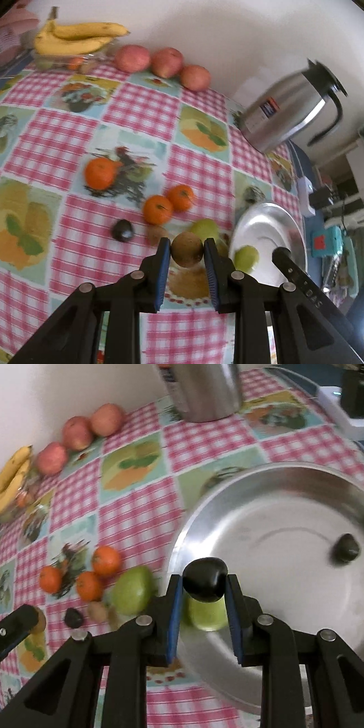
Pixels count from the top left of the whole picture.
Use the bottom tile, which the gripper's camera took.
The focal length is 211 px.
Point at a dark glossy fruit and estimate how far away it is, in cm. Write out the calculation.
Pixel: (203, 577)
Opposite edges: (205, 557), (205, 602)
Span in the image = 602 − 557 = 45 px
Real span ≈ 2.7 cm
Depth = focal length × real span / span in the image = 211 × 2.7 / 45 = 12.7 cm
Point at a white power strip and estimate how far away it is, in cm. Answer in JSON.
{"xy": [345, 417], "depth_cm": 21.6}
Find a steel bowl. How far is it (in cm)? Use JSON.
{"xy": [270, 471], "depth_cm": 20.3}
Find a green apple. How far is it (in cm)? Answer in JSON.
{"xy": [133, 591], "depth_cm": 18.4}
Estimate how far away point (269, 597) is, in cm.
18.0
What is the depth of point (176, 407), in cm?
31.5
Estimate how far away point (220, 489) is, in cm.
20.5
